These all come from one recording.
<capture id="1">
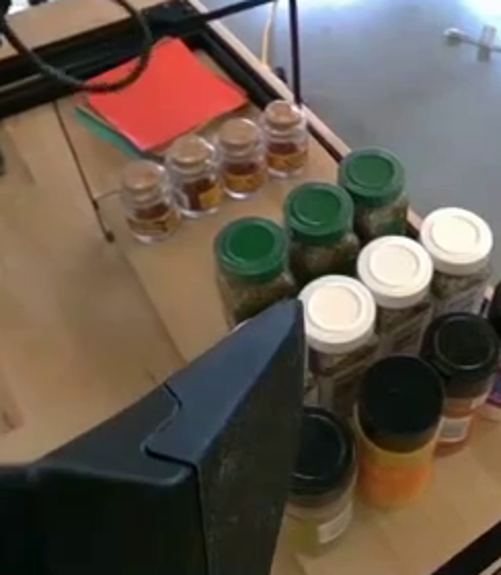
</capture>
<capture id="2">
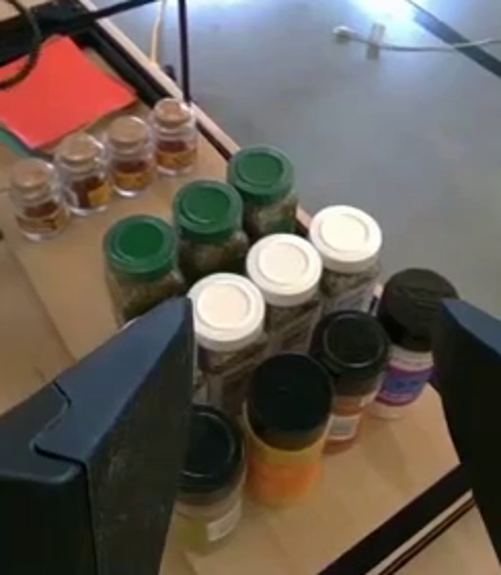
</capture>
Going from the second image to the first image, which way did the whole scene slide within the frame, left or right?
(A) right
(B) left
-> A
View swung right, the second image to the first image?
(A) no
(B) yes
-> A
